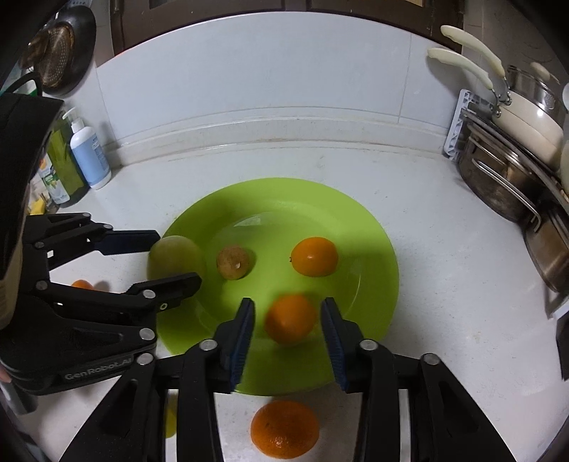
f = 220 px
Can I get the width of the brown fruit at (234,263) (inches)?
1.1 in
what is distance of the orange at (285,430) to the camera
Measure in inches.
3.3 in
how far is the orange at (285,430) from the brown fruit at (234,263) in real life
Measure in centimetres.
12.5 cm
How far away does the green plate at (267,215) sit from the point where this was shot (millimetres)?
230 mm
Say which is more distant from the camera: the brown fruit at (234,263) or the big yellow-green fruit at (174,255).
The brown fruit
